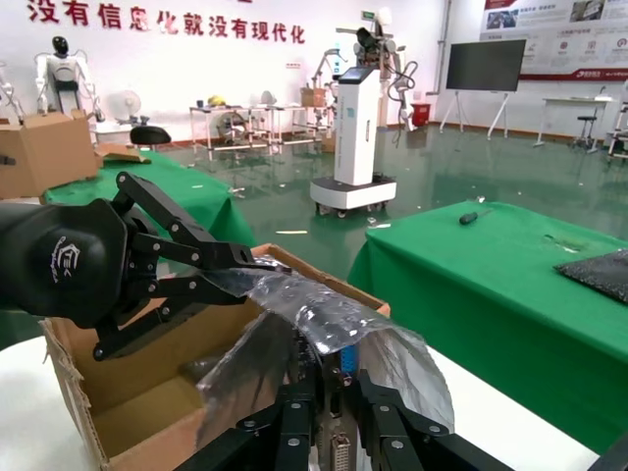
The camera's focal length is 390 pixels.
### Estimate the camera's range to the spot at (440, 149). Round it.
Approx. 5.9 m

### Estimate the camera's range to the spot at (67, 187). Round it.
Approx. 1.5 m

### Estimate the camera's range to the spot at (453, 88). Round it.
Approx. 6.7 m

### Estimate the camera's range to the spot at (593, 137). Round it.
Approx. 5.9 m

